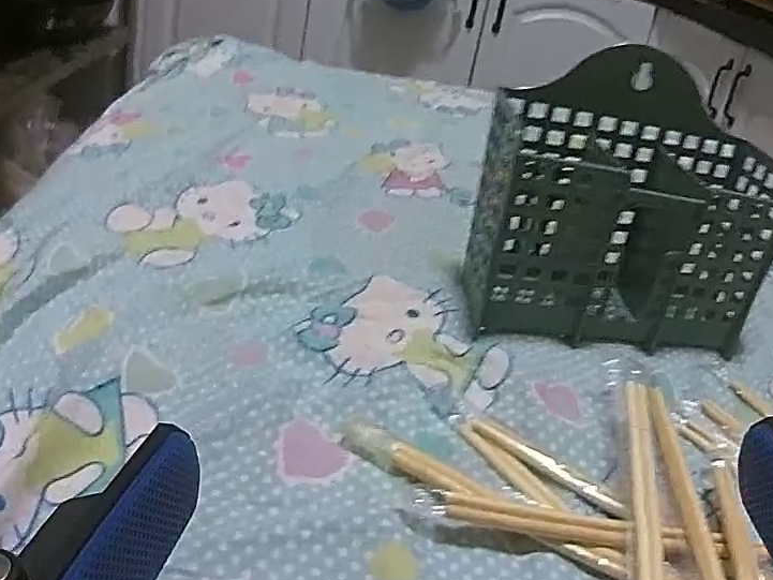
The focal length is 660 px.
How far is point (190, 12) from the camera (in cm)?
140.2
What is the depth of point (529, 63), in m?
1.548
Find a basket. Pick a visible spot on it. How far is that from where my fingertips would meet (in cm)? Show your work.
Where the fingertips would meet: pixel (457, 427), depth ≈ 13.1 cm
Basket: pixel (622, 218), depth ≈ 34.5 cm
Ahead = object depth - fingertip depth = 34.5 - 13.1 = 21.4 cm
Right of the fingertips ≈ 8.8 cm
Down from the fingertips ≈ -5.4 cm
Total distance = √(ahead² + right² + down²) = √(21.4² + 8.8² + (-5.4)²) = 23.8 cm
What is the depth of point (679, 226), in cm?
34.6
